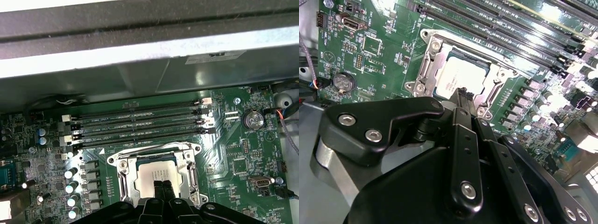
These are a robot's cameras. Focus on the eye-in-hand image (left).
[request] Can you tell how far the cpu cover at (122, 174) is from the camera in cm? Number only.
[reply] 19.4
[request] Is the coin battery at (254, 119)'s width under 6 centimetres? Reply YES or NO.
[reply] YES
